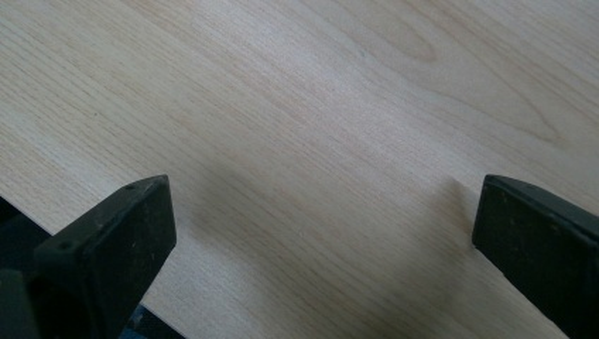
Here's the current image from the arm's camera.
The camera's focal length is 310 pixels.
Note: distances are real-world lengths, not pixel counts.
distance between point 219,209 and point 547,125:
11 centimetres.
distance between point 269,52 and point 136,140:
6 centimetres.
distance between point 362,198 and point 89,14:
12 centimetres.
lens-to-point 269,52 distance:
11 centimetres.
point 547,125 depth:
10 centimetres.
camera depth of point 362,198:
10 centimetres.
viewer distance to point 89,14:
11 centimetres.
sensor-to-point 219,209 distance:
10 centimetres.
